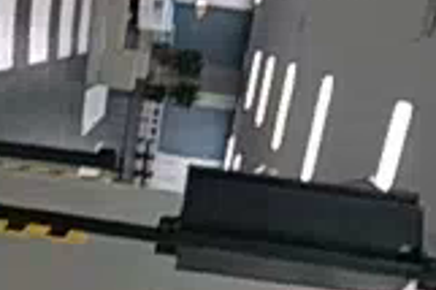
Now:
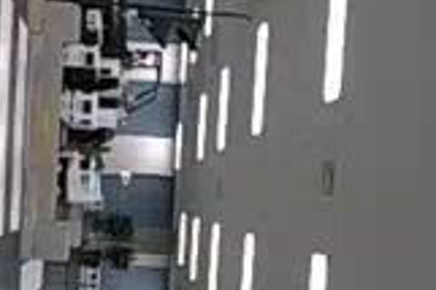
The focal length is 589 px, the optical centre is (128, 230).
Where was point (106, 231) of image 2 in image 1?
[174, 67]
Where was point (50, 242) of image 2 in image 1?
[116, 70]
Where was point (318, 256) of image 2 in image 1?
[403, 105]
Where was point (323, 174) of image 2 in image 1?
[426, 13]
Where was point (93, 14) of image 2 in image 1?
out of view
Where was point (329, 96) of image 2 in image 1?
out of view
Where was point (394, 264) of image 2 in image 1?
out of view
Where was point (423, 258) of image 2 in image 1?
out of view
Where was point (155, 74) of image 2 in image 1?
out of view
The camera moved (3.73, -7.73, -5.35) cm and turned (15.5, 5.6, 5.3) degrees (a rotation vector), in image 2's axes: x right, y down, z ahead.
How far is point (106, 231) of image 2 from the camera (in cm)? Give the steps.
Match in image 1: (174, 67)
Lens distortion: small
Corrected for the turn = (174, 67) rotated by (-15.5, -5.6, -5.3) degrees = (108, 230)
Shift in x = 108 - 106 = 2 px, too small to triangulate
Depth by eye: about 1150.3 cm
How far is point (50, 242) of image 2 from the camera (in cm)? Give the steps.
Match in image 1: (116, 70)
Lens distortion: small
Corrected for the turn = (116, 70) rotated by (-15.5, -5.6, -5.3) degrees = (52, 237)
Shift in y = 237 - 242 = -5 px, too small to triangulate
Depth by eye: about 744.7 cm
